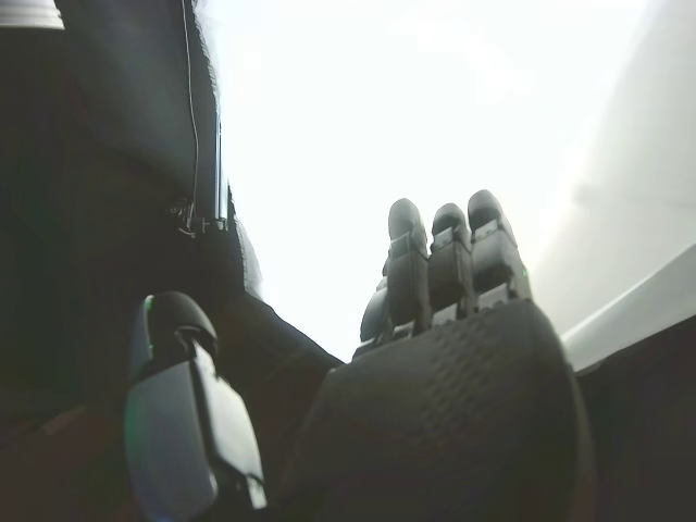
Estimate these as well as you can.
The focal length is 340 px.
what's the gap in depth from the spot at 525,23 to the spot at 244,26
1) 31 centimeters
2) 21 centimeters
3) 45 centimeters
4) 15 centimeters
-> 4
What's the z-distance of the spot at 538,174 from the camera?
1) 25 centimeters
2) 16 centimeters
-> 1
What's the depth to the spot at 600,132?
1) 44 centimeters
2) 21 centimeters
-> 2
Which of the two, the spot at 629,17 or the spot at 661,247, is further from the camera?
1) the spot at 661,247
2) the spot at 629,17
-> 1
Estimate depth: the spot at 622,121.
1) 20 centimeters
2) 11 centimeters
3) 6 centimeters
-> 1
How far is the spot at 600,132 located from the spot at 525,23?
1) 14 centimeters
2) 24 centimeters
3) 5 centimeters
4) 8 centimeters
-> 4
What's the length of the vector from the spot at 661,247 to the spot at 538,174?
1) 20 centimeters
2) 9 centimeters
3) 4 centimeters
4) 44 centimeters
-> 2
